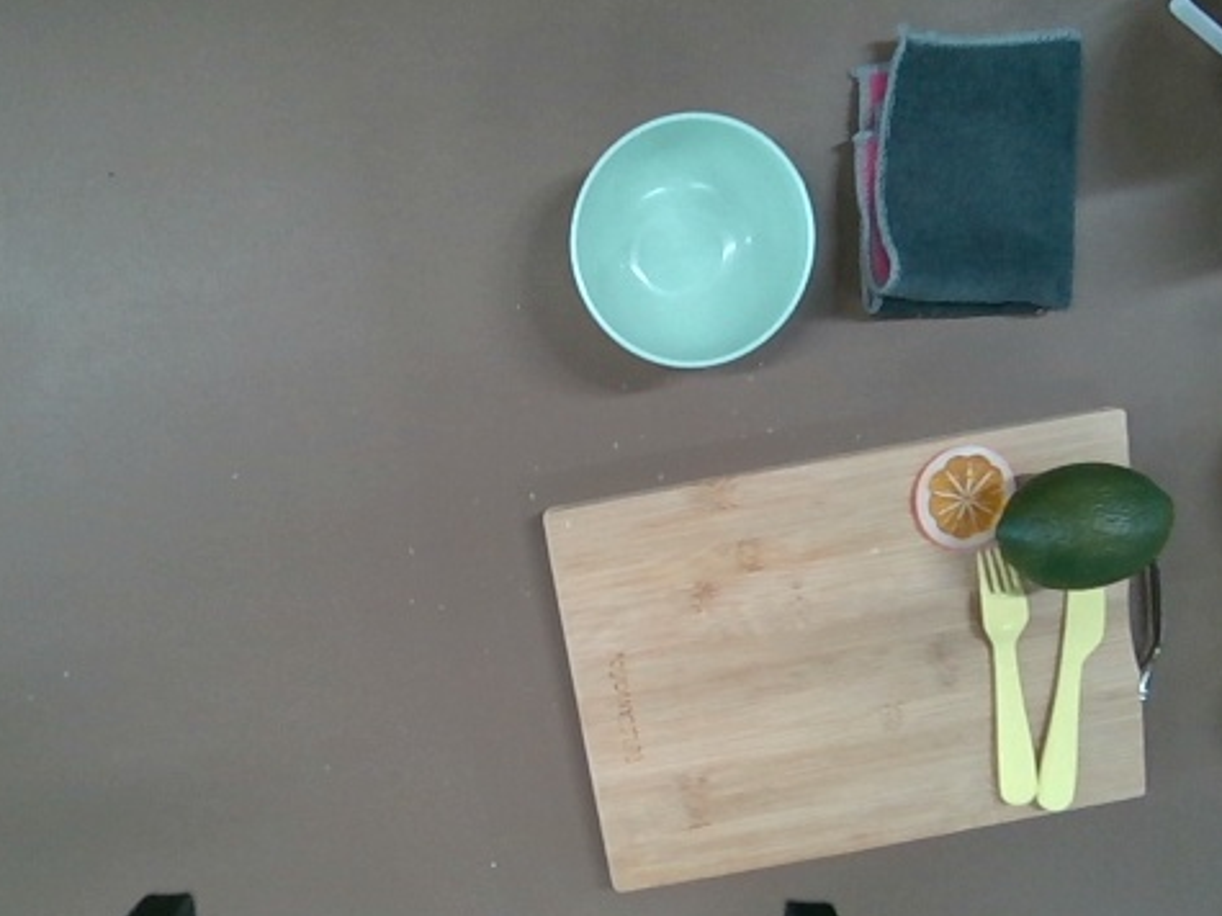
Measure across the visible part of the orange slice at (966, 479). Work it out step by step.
Actual span ≈ 5.9 cm
Endpoints: (939, 544), (981, 445)
Span in pixels = √((981 − 939)² + (544 − 445)²) = 108 px
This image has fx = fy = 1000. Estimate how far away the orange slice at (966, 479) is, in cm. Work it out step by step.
Distance = focal length × actual span / span in pixels = 1000 × 5.9 / 108 = 54.6 cm
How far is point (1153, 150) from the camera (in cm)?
52.9
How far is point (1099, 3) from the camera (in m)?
0.51
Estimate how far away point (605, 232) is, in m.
0.51
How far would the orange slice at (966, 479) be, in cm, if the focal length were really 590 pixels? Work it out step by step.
Distance = focal length × actual span / span in pixels = 590 × 5.9 / 108 = 32.2 cm
